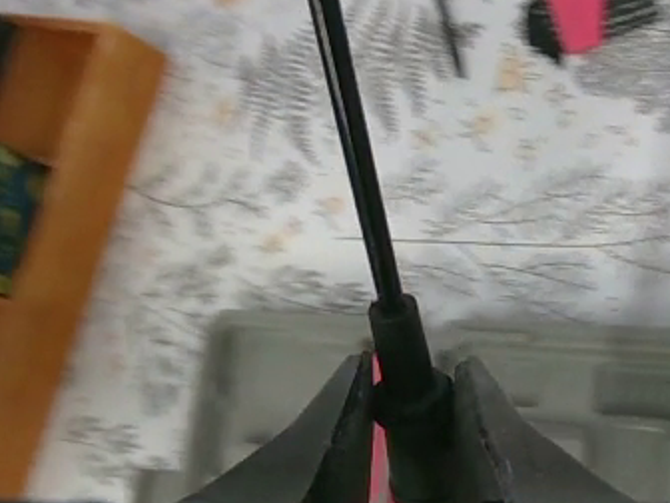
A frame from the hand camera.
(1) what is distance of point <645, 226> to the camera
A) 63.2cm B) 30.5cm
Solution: B)
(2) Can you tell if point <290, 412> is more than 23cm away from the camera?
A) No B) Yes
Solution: B)
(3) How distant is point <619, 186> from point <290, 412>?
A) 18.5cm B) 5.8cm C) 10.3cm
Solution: A)
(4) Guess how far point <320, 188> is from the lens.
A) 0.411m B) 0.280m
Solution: A)
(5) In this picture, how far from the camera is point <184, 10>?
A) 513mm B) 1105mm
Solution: A)
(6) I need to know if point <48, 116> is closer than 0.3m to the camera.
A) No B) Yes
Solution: A)
